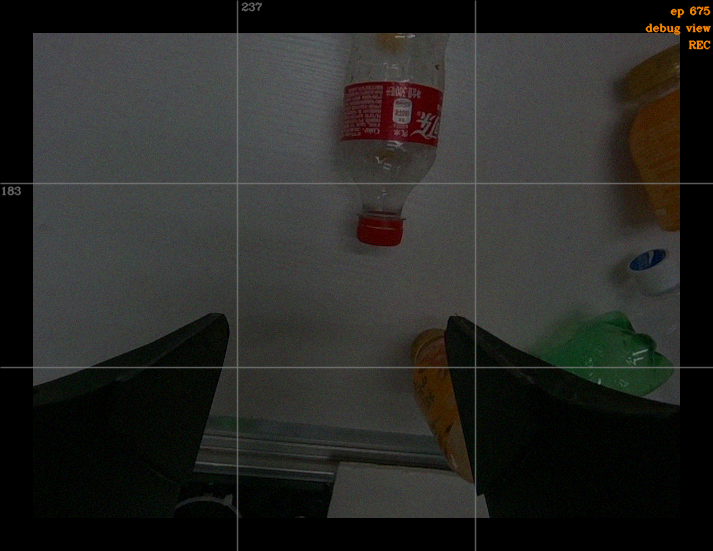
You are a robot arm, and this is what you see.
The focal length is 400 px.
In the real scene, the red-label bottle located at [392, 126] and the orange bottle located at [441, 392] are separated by 0.150 m, point to point.
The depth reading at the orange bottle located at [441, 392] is 0.223 m.
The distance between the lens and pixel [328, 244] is 0.289 m.
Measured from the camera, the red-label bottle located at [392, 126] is 0.217 m away.
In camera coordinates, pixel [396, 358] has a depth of 0.316 m.
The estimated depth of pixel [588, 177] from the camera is 0.300 m.
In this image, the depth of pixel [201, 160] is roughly 0.265 m.
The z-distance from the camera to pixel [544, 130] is 0.288 m.
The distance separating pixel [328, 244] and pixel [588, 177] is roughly 0.205 m.
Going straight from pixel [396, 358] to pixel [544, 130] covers 0.203 m.
